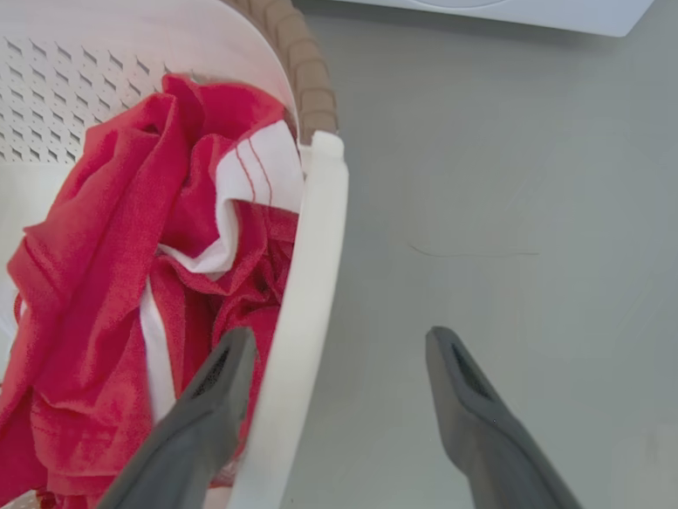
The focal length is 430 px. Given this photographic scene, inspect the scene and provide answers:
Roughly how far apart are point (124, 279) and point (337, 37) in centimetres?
21.6

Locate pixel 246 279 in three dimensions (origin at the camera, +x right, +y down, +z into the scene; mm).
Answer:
(-33, 9, 151)

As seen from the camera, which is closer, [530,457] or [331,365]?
[530,457]

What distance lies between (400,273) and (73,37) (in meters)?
0.193

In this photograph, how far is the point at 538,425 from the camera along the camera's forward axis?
23.4 cm

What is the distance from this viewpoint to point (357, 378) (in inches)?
9.60

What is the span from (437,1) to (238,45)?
14.5 centimetres

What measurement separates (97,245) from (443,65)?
23.0 centimetres

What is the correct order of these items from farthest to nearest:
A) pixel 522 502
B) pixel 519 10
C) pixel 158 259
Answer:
pixel 519 10 > pixel 158 259 > pixel 522 502

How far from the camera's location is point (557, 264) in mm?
250

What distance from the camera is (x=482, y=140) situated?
0.266 metres

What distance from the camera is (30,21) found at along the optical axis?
0.532 feet

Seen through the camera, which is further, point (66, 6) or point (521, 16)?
point (521, 16)

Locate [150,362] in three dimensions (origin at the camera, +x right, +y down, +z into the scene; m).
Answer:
(-0.064, 0.037, 0.143)

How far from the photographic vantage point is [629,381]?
0.235 meters

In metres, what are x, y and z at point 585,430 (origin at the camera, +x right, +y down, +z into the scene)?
(0.136, 0.097, 0.232)

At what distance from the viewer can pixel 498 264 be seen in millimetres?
252

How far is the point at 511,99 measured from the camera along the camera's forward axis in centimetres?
26.9

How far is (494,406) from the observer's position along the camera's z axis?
77mm

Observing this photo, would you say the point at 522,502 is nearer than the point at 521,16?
Yes

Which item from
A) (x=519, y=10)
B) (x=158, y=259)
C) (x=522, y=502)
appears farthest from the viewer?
(x=519, y=10)

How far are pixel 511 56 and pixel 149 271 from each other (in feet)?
0.828

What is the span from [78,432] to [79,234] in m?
0.068
